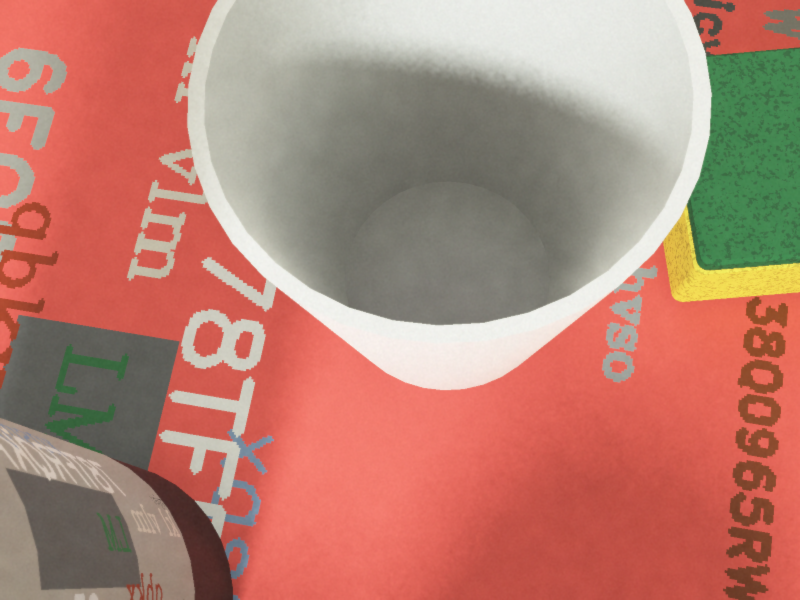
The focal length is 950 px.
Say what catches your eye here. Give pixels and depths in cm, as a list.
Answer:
- cup (448,163): 26.8 cm

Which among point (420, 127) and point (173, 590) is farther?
point (420, 127)

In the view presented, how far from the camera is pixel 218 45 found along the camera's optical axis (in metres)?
0.172

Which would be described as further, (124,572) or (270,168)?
(270,168)

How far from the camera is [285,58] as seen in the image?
0.648 ft

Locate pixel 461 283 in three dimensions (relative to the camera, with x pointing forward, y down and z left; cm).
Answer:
(26.8, -0.5, -1.7)

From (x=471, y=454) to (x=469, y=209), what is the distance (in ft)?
0.230

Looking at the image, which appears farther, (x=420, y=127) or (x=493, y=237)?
(x=493, y=237)

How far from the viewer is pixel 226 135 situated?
0.584 ft

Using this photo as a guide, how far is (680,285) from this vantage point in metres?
0.257

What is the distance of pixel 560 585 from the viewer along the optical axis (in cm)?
24.8

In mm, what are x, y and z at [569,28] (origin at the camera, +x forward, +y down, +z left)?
(200, -57, -36)

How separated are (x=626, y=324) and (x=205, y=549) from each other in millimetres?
128

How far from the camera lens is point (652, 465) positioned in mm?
256

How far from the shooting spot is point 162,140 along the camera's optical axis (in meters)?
0.290

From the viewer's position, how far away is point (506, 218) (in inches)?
10.75

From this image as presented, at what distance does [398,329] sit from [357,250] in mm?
120
